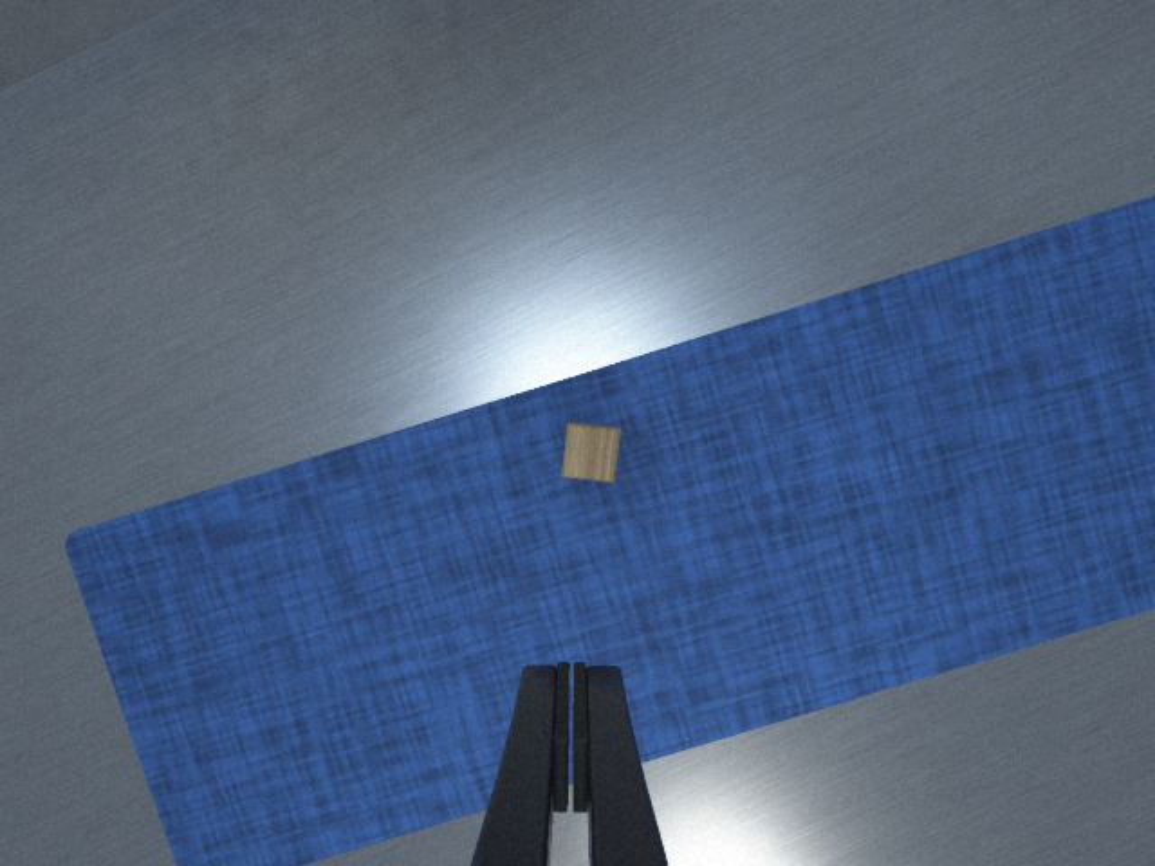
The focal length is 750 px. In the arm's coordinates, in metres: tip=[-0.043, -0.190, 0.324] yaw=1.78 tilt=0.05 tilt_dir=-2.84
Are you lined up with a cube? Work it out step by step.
Cube: pixel (591, 451)
Spot straight below the gripper: (575, 479)
Offset right in the image ≈ 0.008 m
Offset up in the image ≈ 0.019 m
Image right, in the arm's axes = (cos(yaw), sin(yaw)) = (cos(1.78), sin(1.78)) = (-0.208, 0.978)
Image up, in the arm's axes = (-sin(yaw), cos(yaw)) = (-0.978, -0.208)
Move = offset right · image right + offset up · image up = 0.008 · (-0.208, 0.978) + 0.019 · (-0.978, -0.208) = (-0.020, 0.004) m
New position = tip + move = (-0.043, -0.190) + (-0.020, 0.004) = (-0.063, -0.186) m
Distance to move = √((-0.020)² + 0.004²) = 0.02040 m
Lined up (within 0.02 m)? 0.02040 ≥ 0.02, so no
